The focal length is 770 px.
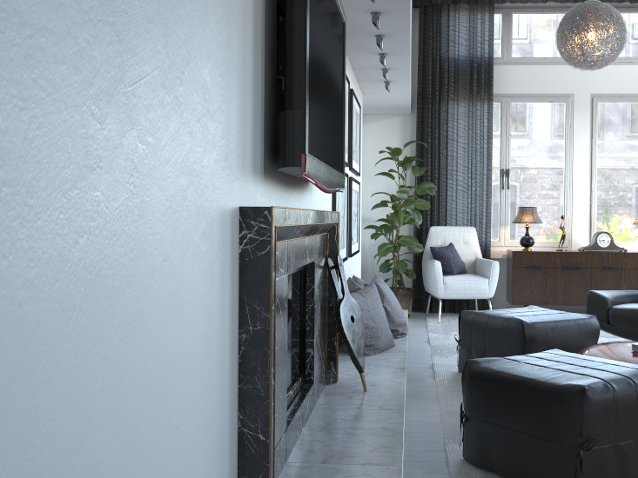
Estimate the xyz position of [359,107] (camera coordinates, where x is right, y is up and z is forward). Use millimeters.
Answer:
(291, 953, 5556)

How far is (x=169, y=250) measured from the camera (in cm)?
131

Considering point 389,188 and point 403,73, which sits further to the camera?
point 389,188

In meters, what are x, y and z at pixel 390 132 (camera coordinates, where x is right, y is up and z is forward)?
(0.69, 1.02, 7.36)

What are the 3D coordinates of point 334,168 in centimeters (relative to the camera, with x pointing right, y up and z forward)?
(6, 26, 284)

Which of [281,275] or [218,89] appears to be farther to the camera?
[281,275]

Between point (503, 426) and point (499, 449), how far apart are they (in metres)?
0.09

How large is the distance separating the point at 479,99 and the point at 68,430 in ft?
21.9

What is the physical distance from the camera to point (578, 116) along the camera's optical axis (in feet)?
23.4

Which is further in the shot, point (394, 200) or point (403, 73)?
point (394, 200)

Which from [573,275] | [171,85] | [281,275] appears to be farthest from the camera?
[573,275]

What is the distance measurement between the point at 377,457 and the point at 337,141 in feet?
3.88

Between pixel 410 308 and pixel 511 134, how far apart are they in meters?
1.92

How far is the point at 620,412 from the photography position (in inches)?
95.9

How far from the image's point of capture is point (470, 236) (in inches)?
277

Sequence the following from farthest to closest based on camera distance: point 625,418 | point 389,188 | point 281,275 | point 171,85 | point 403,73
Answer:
point 389,188 > point 403,73 > point 625,418 > point 281,275 > point 171,85

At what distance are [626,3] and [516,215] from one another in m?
2.24

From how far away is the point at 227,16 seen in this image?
1686 mm

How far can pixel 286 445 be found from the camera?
2.35 metres

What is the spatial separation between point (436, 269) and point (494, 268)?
0.51 meters

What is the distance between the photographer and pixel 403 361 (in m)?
3.96

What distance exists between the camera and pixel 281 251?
2214 mm

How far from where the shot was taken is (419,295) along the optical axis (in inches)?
286
